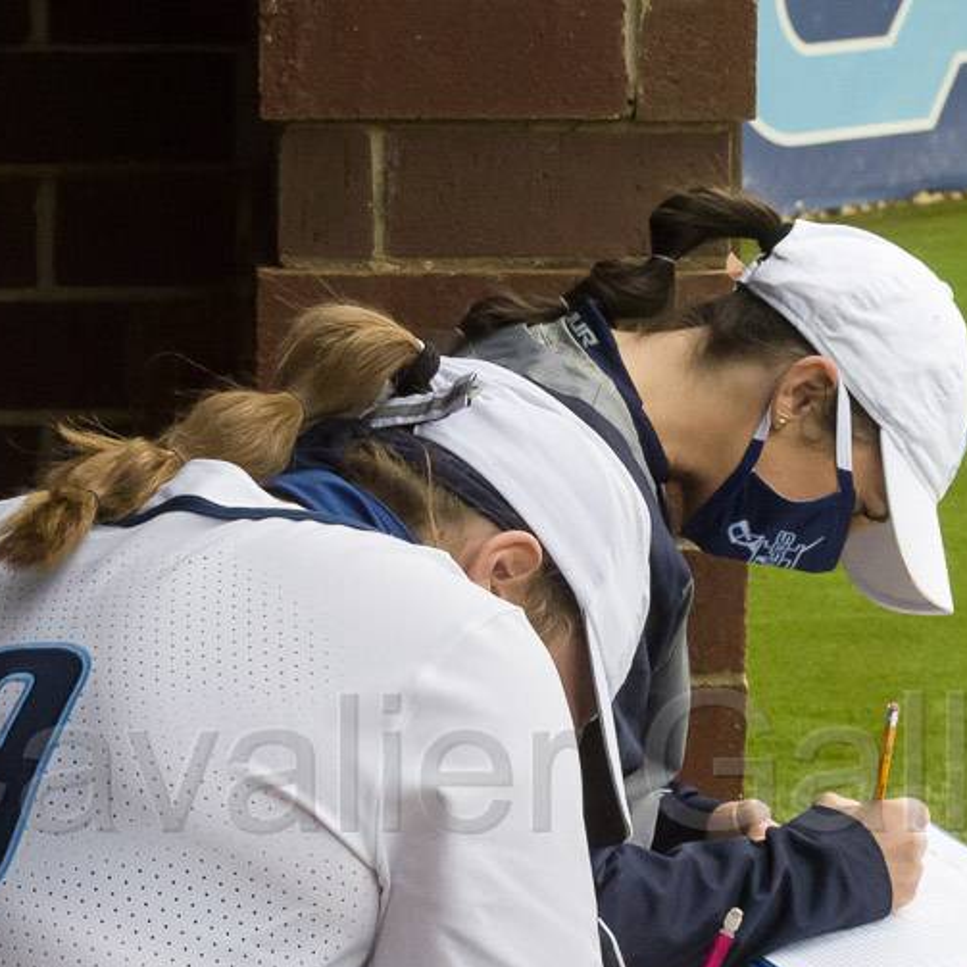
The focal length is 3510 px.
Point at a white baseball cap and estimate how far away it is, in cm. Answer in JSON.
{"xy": [554, 506], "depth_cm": 221.7}
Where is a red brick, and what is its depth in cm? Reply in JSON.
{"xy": [56, 106], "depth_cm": 328.0}
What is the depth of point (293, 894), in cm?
188.4
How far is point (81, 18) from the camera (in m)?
3.26
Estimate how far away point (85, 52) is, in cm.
327.1
